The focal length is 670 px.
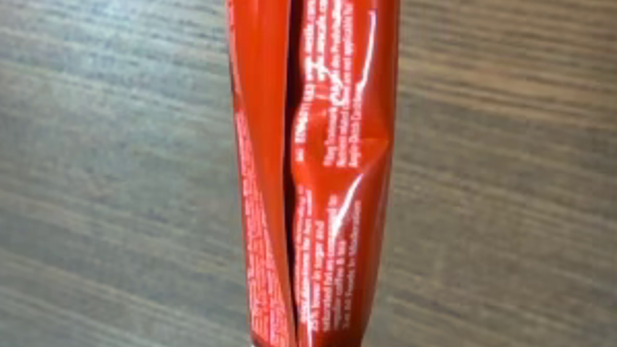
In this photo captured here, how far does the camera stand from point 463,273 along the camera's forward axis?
0.621 ft

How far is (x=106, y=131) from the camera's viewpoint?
22.0 cm

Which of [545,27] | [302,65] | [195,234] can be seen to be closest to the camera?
[302,65]

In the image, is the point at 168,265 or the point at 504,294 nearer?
the point at 504,294

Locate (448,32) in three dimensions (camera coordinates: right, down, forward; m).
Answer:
(0.040, -0.040, 0.187)

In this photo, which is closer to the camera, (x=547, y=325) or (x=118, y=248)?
(x=547, y=325)

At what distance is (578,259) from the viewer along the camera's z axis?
18.0cm

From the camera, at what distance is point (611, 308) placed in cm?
17.9

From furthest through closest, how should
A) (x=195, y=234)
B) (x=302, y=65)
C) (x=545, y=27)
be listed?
(x=195, y=234) → (x=545, y=27) → (x=302, y=65)

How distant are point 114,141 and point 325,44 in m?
0.15

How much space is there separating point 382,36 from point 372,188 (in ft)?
0.06

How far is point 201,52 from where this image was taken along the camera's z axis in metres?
0.21

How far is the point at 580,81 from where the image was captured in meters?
0.18

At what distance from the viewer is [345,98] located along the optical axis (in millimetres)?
81

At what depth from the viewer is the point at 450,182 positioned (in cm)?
18.9

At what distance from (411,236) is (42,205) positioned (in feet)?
0.41

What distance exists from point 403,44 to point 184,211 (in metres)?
0.09

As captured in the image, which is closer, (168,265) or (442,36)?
(442,36)

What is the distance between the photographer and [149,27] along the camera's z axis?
21.3cm

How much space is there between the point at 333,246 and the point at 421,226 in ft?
0.37

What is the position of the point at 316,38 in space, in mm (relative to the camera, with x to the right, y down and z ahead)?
(1, -16, 81)

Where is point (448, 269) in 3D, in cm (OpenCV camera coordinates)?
(4.0, 2.7, 19.1)

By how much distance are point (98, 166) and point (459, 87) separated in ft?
0.39
